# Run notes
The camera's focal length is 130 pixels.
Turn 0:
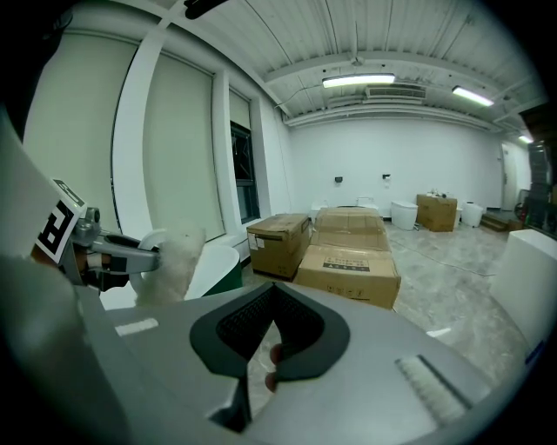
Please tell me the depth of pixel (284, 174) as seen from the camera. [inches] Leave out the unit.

95.0

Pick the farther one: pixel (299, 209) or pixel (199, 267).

pixel (299, 209)

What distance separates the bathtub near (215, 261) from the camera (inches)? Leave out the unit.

32.7

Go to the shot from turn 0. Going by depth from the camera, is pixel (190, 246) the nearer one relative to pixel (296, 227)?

yep

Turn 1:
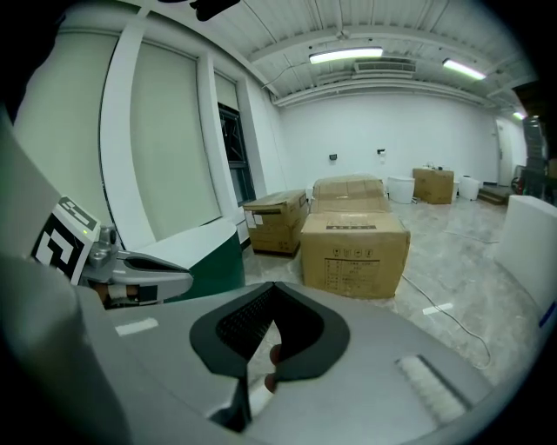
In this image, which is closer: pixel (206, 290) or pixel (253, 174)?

pixel (206, 290)

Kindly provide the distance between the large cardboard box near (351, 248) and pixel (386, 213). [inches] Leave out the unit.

13.4

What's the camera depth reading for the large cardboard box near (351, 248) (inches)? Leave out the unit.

22.3

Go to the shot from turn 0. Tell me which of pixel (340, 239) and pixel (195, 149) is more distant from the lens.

pixel (195, 149)

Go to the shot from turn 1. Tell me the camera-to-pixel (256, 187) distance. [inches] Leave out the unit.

77.7

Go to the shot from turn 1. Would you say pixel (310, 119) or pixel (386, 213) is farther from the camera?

pixel (310, 119)

